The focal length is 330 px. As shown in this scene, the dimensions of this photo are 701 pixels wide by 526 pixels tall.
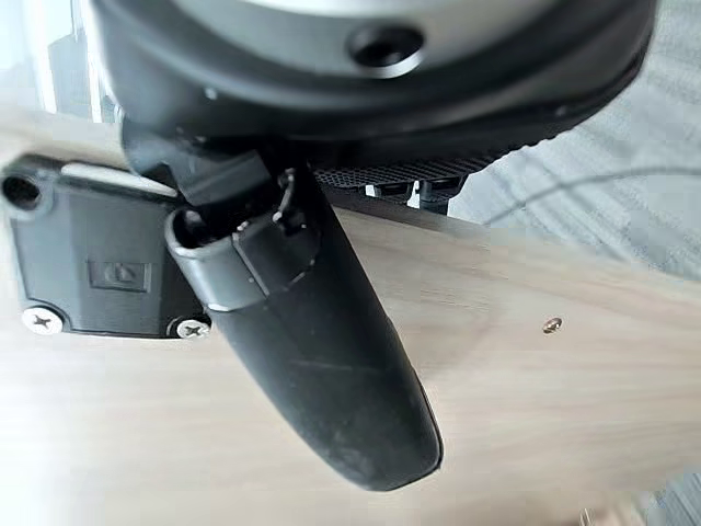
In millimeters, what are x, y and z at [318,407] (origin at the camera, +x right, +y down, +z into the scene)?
(-6, 27, 67)

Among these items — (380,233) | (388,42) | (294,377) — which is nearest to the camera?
(388,42)

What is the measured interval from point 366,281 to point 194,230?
0.109ft

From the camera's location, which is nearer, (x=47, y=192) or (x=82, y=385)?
(x=47, y=192)

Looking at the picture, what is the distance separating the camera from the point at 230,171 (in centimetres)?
5.4

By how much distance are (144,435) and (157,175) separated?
8.9 centimetres

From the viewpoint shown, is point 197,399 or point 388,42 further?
point 197,399

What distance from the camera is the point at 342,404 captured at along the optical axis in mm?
68

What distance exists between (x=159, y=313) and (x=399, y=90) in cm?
6.0

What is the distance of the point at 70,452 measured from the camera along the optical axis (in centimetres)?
10.1

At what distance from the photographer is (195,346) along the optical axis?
91 millimetres

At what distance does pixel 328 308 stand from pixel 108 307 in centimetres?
4.3

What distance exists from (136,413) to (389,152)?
10.3 centimetres

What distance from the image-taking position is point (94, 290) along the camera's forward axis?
63 mm

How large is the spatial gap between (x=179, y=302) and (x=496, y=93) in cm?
6.7

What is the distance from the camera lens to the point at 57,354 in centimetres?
8.3

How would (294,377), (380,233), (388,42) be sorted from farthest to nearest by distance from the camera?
(380,233), (294,377), (388,42)

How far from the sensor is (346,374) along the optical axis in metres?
0.07

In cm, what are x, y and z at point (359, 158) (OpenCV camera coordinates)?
(0.2, -2.1, 5.9)

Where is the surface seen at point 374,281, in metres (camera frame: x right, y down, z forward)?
(0.007, 0.002, 0.094)

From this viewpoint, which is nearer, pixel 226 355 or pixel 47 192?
pixel 47 192

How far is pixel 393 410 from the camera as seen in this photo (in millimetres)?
73

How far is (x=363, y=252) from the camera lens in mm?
90
